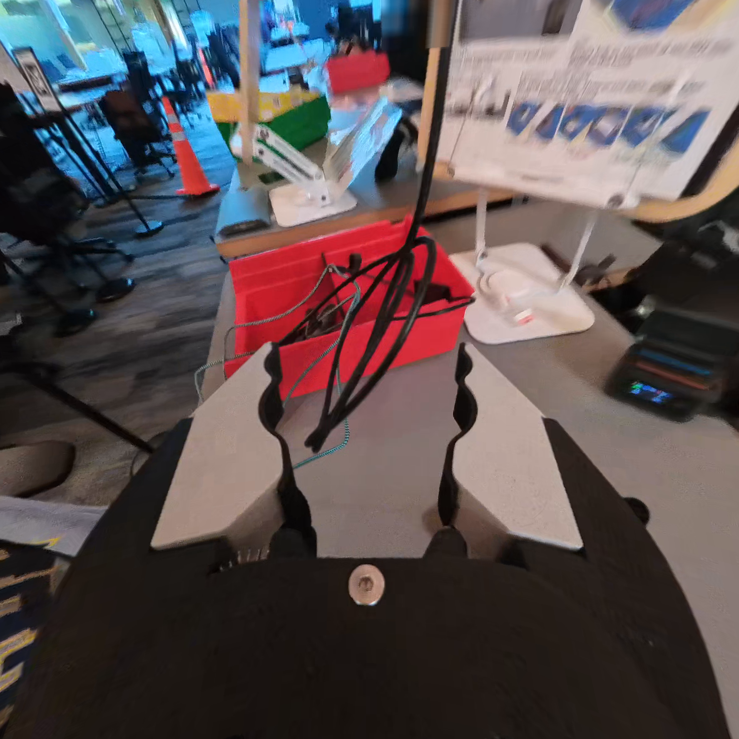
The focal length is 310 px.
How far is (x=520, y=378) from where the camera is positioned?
38.1 centimetres

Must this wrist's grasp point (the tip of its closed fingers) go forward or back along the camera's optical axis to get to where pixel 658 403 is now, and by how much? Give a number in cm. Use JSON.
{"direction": "forward", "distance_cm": 16.3}

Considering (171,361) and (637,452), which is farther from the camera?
(171,361)

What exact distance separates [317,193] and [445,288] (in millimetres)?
398

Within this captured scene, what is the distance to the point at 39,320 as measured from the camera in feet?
6.609

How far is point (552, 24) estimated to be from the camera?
0.965 feet

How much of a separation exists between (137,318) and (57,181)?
1.067 metres

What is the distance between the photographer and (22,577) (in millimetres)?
228

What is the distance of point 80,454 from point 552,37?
72.77 inches

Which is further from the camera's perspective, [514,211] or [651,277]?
[514,211]

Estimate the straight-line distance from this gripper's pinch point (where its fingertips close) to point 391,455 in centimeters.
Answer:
21.7

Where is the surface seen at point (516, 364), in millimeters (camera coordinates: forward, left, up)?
(396, -188, 7)

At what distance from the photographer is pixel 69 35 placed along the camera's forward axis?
4373mm

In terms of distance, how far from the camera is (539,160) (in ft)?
1.120

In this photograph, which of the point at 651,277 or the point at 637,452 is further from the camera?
the point at 651,277

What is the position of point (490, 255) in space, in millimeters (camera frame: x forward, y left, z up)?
(544, -213, 200)

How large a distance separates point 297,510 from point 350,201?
599mm

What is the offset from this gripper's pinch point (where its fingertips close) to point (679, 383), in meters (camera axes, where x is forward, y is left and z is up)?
(0.141, -0.294, -0.027)

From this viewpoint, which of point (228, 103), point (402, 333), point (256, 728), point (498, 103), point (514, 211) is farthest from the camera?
point (228, 103)

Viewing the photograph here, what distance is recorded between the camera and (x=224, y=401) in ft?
0.316

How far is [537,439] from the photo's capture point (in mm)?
82

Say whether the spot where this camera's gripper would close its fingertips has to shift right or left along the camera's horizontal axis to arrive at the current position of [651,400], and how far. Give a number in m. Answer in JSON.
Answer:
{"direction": "right", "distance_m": 0.290}

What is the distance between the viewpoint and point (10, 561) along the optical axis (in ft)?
0.753

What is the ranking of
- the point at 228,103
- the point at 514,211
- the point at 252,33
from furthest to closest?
the point at 228,103
the point at 514,211
the point at 252,33

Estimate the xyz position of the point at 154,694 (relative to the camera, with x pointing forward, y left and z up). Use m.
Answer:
(0.040, 0.028, -0.042)

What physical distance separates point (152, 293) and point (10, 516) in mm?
2166

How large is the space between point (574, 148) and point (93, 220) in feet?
13.467
